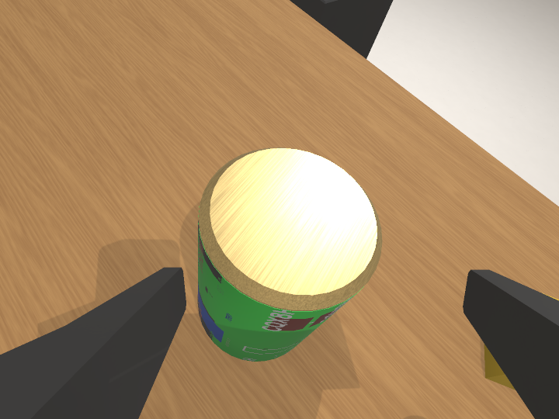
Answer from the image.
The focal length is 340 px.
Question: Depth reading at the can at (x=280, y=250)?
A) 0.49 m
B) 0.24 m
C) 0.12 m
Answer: C

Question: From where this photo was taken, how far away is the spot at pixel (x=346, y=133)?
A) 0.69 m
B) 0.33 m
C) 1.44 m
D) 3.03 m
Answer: B

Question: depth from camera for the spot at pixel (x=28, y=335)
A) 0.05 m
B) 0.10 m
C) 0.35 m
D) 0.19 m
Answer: D

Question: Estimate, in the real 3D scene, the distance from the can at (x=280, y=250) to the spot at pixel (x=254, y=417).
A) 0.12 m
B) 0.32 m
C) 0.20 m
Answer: A

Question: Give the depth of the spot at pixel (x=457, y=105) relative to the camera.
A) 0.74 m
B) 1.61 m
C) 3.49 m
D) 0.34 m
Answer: B

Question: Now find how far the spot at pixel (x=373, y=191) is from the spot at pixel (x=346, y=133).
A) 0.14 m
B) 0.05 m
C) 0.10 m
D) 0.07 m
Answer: D

